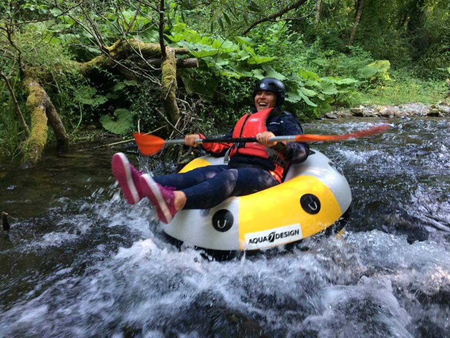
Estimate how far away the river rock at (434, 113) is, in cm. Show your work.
Edges: (426, 115), (440, 115)
True span ~ 36.3 cm
Span in the image = 440 - 426 = 14 px
Focal length ~ 310 px
Depth = focal length * true span / span in the image = 310 * 36.3 / 14 = 803.8 cm
